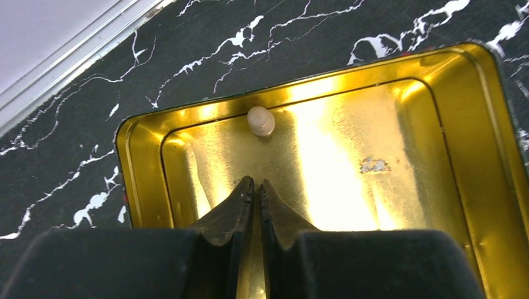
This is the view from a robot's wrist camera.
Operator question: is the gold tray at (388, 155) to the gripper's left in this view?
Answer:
no
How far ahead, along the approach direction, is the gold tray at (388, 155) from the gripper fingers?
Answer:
0.7 in
